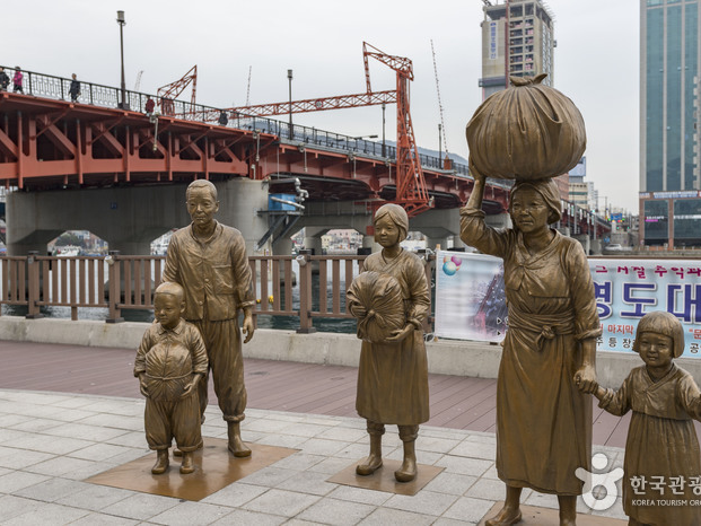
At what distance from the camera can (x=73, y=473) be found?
5.27 metres

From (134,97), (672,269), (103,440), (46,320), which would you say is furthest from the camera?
(134,97)

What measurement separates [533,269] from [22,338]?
11086 millimetres

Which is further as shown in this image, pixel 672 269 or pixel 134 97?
pixel 134 97

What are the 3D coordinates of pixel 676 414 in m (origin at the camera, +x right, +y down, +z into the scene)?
(1.66, 0.77, 3.38)

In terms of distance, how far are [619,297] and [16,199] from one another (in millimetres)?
36256

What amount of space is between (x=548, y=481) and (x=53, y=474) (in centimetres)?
372

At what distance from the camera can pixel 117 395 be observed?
8.07 meters

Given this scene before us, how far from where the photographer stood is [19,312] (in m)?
30.8

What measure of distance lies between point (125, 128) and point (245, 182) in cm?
723

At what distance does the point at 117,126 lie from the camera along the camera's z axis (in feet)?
89.4

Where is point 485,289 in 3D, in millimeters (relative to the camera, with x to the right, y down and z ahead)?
(1822, 357, 8999)

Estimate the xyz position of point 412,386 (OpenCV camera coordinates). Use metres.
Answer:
(0.47, 0.93, 5.03)

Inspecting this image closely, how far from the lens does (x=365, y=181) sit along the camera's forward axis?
41646 millimetres

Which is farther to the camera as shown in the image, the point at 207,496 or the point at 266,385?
the point at 266,385

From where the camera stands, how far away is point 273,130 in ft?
119

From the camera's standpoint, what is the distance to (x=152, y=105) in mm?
27069

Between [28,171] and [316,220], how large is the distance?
29.5m

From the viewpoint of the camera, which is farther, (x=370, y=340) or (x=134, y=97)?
(x=134, y=97)

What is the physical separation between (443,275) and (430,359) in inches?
45.6

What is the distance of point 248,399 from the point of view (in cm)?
794

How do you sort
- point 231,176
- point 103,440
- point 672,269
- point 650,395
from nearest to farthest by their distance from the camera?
point 650,395 → point 103,440 → point 672,269 → point 231,176

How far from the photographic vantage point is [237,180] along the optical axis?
33.5 metres
